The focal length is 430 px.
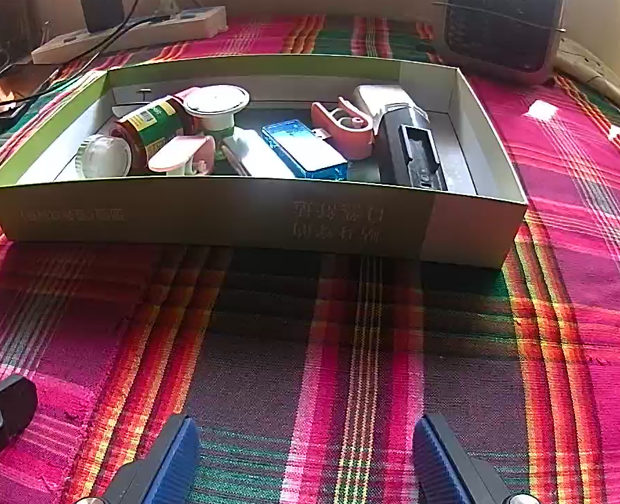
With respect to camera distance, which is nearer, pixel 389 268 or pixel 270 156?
pixel 389 268

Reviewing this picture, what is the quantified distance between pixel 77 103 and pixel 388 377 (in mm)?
247

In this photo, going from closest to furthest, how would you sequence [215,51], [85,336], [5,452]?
[5,452] → [85,336] → [215,51]

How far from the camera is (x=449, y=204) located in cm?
14.8

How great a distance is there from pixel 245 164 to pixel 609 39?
0.548 m

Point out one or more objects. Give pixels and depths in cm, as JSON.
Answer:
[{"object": "small heater", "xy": [502, 11], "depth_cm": 30.3}, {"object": "green cardboard box", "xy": [264, 218], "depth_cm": 16.2}]

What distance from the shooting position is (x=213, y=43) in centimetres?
40.7

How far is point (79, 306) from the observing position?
15.4 centimetres

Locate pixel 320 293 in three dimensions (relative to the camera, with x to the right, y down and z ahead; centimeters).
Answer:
(0.4, 1.5, 15.8)

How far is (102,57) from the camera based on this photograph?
0.420m

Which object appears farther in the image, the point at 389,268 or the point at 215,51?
the point at 215,51

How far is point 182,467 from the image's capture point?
92mm

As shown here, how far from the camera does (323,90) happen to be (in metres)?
0.266

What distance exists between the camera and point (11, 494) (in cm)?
9.7

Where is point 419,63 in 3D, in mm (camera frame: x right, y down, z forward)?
(69, -123, 249)

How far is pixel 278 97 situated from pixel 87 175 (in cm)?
13.4

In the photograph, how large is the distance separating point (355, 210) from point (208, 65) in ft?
0.573

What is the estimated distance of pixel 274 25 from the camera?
1.516ft
